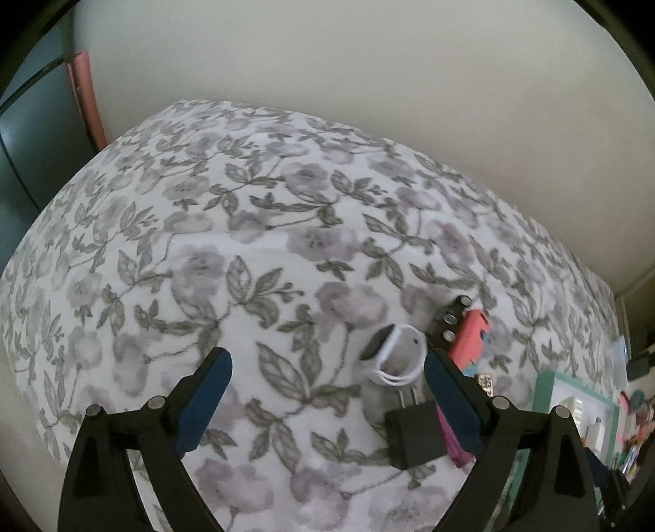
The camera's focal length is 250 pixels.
Input: Figure out whether the surface at (229, 281) or the surface at (337, 422) is nearer the camera.
Output: The surface at (337, 422) is the nearer one.
Input: Tell me the distance between the camera and the surface at (234, 484).
Output: It's about 14.4 cm away.
Input: Work out how far the surface at (522, 202) is from the camera's viewpoint.
Output: Roughly 38.0 cm from the viewpoint.
